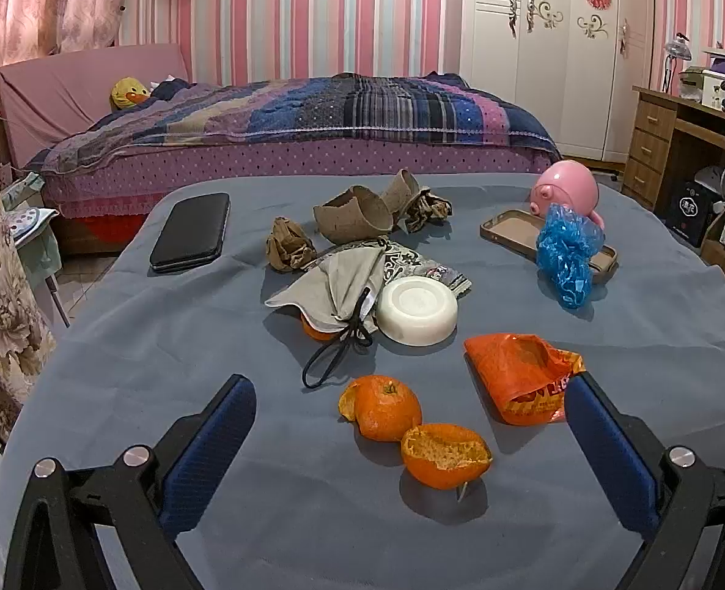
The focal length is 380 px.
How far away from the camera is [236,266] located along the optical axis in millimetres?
342

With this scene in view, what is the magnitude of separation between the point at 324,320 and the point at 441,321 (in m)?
0.080

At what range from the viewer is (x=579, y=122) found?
2.201 m

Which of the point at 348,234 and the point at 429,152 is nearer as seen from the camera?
the point at 348,234

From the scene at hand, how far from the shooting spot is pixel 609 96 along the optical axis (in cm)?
205.2

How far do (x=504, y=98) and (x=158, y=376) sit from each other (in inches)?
102.72

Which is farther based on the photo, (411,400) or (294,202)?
(294,202)

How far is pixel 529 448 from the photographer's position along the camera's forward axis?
186 mm

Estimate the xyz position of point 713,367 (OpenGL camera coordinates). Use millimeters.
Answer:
(281, -67, -204)

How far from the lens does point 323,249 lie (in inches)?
14.64

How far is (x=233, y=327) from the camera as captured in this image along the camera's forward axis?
28.2cm

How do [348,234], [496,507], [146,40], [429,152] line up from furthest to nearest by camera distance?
1. [146,40]
2. [429,152]
3. [348,234]
4. [496,507]

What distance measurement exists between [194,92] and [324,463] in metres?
2.841

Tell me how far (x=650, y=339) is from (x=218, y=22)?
11.243 feet

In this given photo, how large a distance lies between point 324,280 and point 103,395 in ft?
0.633

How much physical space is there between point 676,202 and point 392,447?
2215mm

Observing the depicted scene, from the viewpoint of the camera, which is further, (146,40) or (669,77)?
(146,40)

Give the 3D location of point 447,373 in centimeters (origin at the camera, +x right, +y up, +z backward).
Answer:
(5.4, -5.2, -23.9)

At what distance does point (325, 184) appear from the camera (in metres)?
0.512

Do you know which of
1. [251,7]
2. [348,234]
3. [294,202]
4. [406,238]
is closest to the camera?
[348,234]

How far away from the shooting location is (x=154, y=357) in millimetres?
253

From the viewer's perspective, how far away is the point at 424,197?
0.389 metres

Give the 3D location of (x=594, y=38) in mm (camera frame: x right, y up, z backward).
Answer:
(1588, 1810, -1823)
